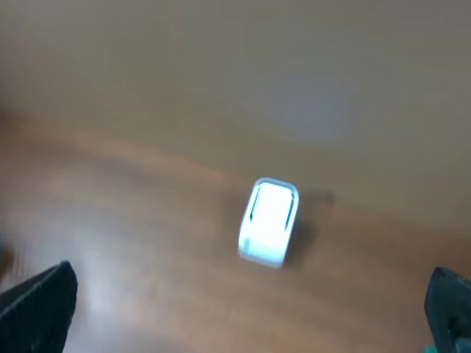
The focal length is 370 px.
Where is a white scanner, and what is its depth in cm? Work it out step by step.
Location: (270, 213)
Endpoints: (257, 261), (279, 180)
Size in the image = √((279 − 257)² + (261 − 180)²) = 84 px
Real size ≈ 15.8 cm
Distance = focal length × real size ÷ size in the image = 370 × 15.8 ÷ 84 = 69.6 cm
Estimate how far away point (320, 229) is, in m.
0.74
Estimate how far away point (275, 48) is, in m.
0.62
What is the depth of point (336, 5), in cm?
54.5
